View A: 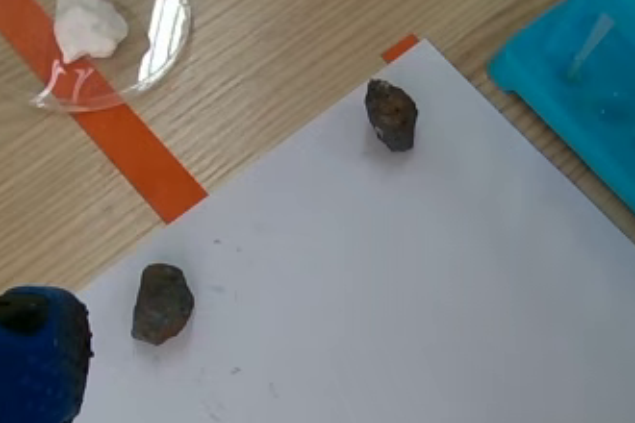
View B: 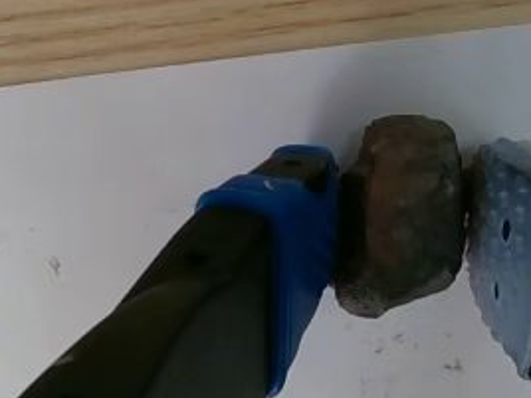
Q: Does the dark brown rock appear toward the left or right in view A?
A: left
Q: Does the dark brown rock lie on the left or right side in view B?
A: right
